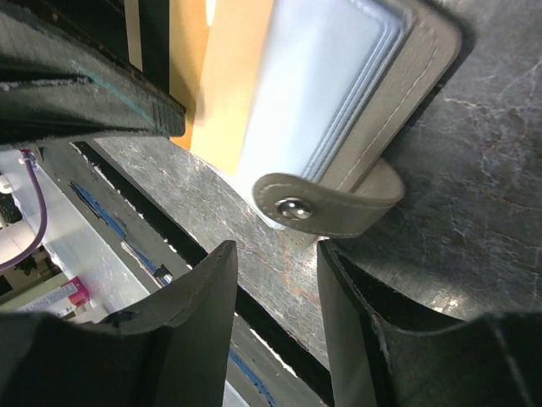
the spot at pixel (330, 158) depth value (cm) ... 11.6
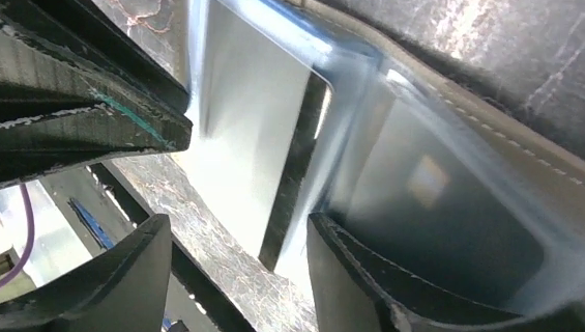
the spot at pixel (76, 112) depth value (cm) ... 13.1
